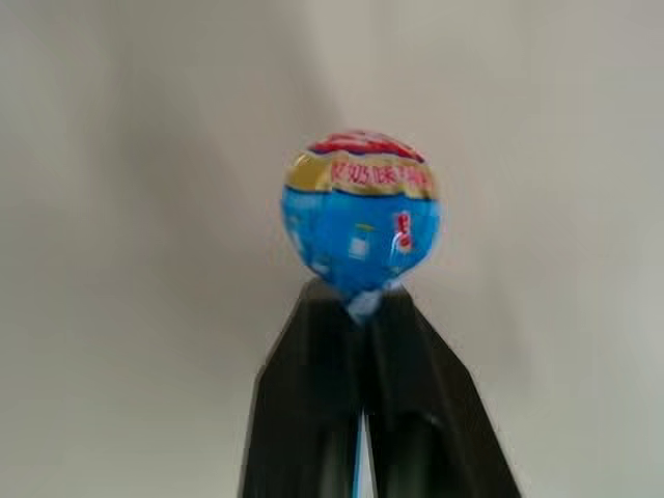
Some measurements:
| distance from camera to the glossy round blue lollipop | 6.9 centimeters |
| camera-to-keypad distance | Can't see any keypad |
